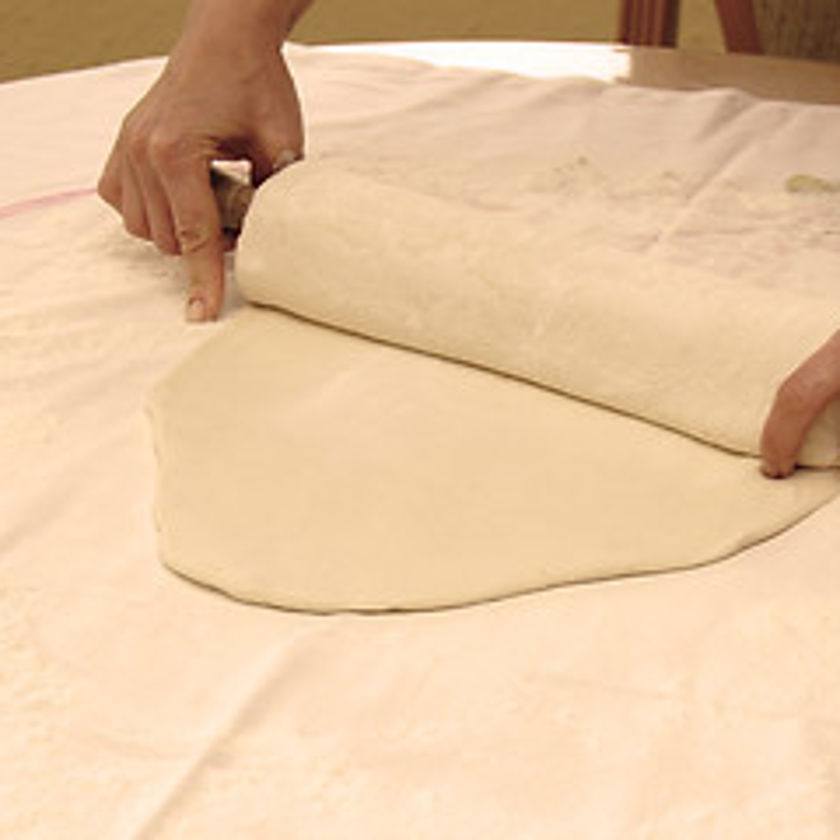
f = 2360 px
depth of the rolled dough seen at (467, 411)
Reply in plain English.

It's roughly 1147 mm from the lens.

